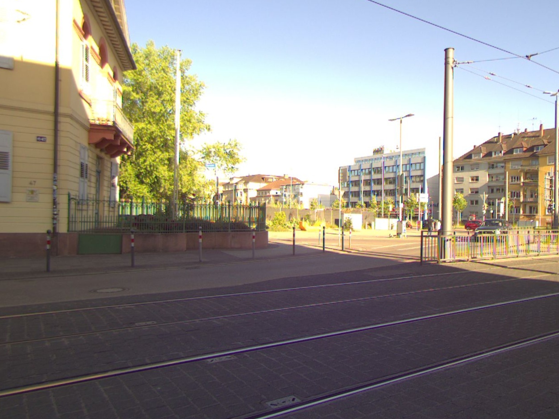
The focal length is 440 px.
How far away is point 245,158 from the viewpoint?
203 feet

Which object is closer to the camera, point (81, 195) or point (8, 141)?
point (8, 141)

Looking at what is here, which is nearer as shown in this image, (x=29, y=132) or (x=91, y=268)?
(x=91, y=268)

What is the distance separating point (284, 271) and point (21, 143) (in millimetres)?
9097

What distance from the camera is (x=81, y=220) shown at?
1667 cm

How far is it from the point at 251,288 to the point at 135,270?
4303 mm

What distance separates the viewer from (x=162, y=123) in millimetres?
52214

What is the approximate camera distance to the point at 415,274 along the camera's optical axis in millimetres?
9902

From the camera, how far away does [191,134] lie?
53.4m

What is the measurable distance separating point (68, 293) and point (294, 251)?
9267 mm

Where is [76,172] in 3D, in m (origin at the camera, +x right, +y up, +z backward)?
(-6.94, 1.22, -15.91)

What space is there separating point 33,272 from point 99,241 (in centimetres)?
431

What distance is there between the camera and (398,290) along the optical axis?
8031mm

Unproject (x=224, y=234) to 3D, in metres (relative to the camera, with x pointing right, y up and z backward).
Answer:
(-2.13, -0.95, -17.62)

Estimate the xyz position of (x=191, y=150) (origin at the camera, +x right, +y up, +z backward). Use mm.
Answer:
(-11599, 7461, -60062)

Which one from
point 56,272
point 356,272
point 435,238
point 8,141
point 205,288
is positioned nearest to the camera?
point 205,288

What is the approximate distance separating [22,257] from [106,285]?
18.6 feet

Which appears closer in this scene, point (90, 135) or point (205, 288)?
point (205, 288)

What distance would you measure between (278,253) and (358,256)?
2875mm

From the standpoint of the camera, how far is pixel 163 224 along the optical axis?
1656 centimetres

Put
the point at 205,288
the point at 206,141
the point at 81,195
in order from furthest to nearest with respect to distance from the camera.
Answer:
the point at 206,141 → the point at 81,195 → the point at 205,288

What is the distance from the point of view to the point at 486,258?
13467 mm

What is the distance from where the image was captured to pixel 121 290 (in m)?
8.21
